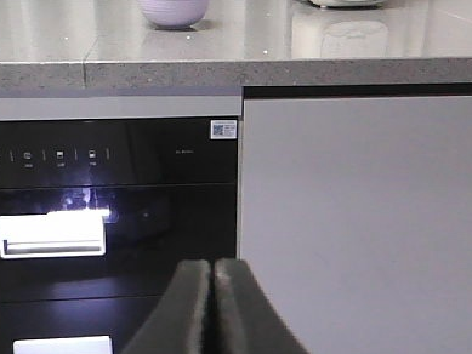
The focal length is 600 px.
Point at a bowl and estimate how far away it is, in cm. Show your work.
Location: (170, 9)
Endpoints: (141, 9), (206, 9)
Apparent size = 206 - 141 = 65 px
Actual size ≈ 11.3 cm
Depth = focal length × actual size / apparent size = 600 × 11.3 / 65 = 104.3 cm
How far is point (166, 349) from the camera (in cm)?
8.3
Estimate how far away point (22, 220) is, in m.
0.938
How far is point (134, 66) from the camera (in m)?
0.841
